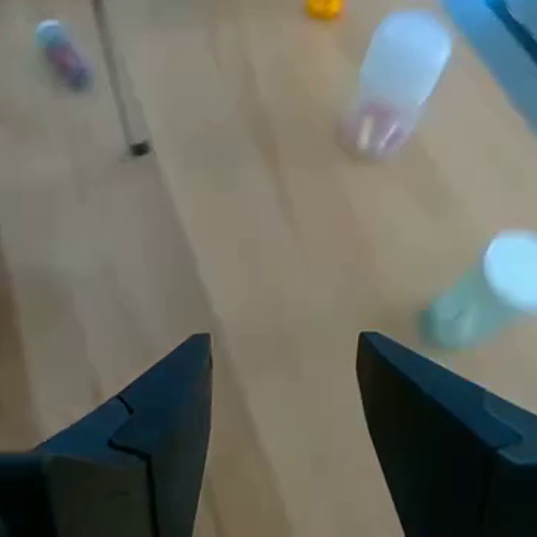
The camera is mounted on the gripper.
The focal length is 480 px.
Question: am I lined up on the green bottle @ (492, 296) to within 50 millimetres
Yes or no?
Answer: no

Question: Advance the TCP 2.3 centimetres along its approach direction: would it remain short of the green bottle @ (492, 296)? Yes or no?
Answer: yes

